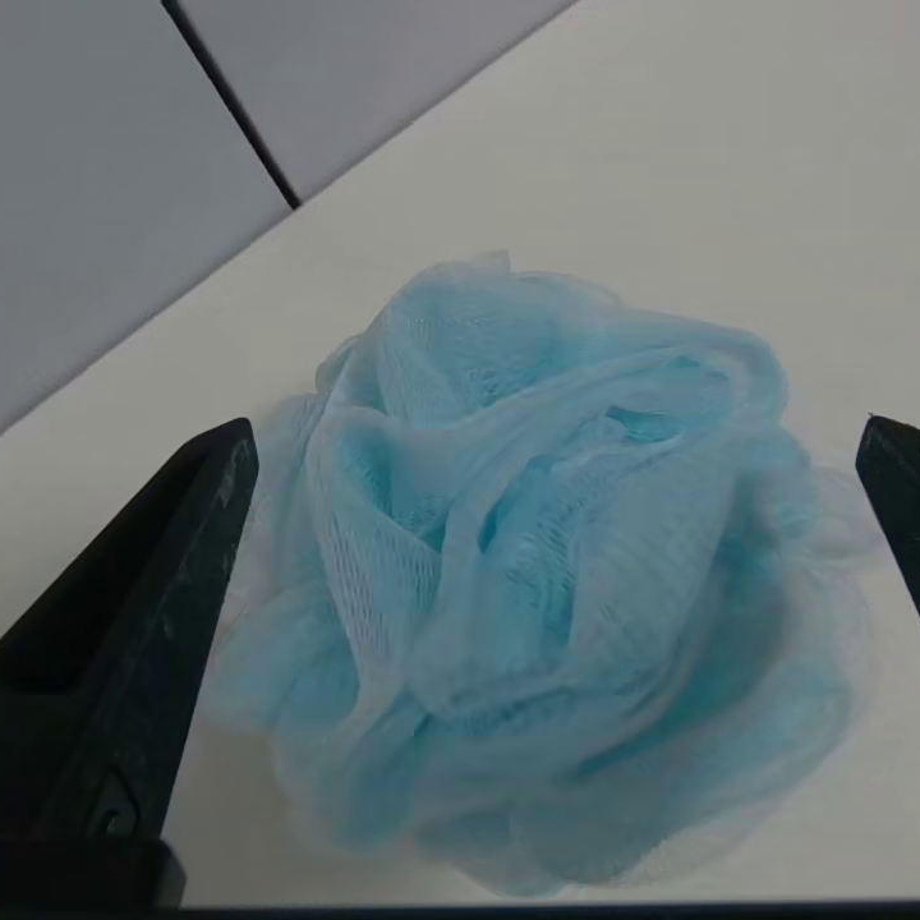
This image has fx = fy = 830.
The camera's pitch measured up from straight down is 18 degrees.
